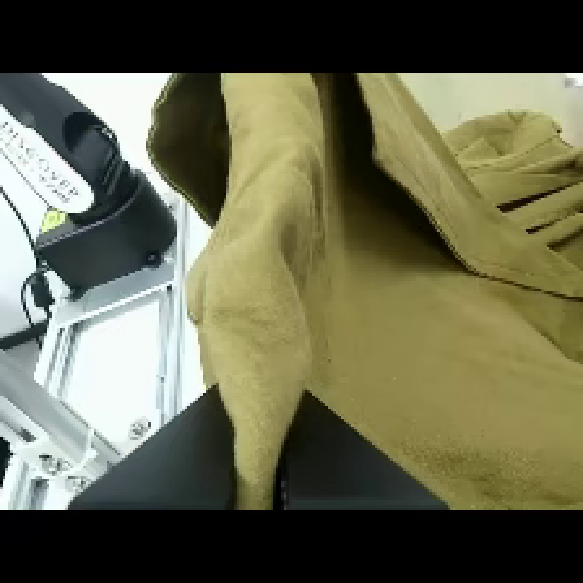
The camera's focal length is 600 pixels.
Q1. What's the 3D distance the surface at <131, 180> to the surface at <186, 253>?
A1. 9 centimeters

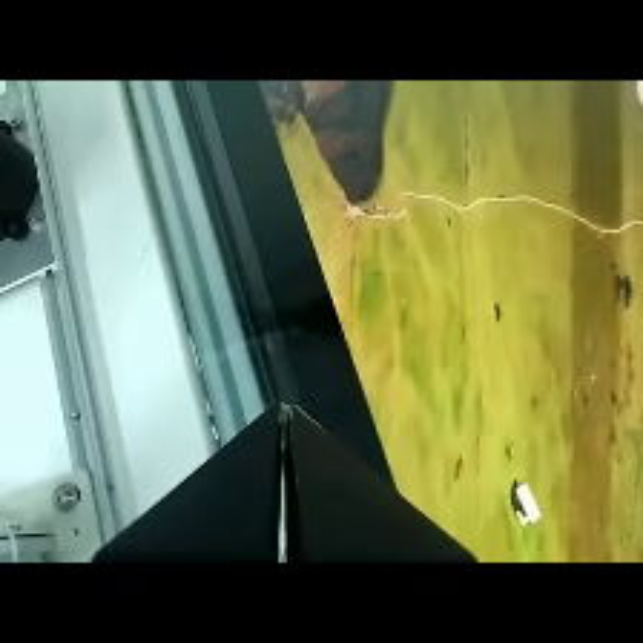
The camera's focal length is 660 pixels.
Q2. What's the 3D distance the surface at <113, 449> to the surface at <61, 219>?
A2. 20 centimeters

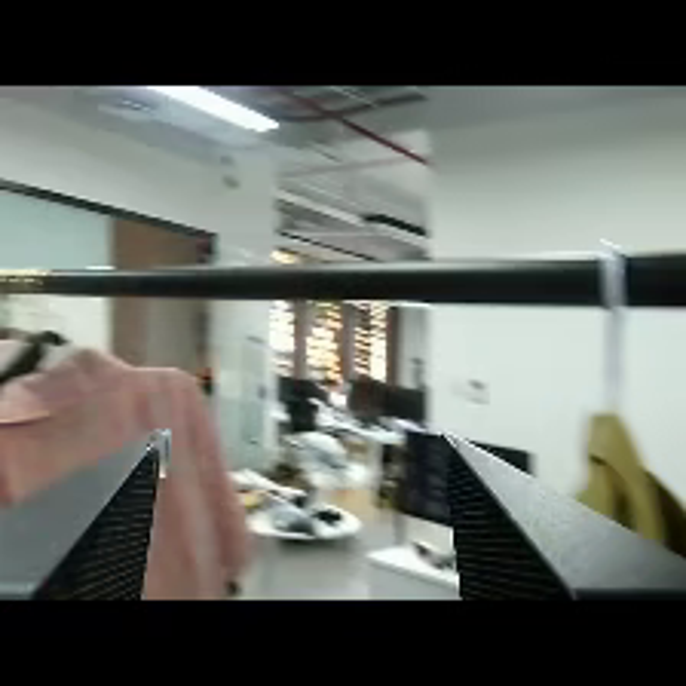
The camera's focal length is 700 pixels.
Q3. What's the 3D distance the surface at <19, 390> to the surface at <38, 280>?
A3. 14 centimeters

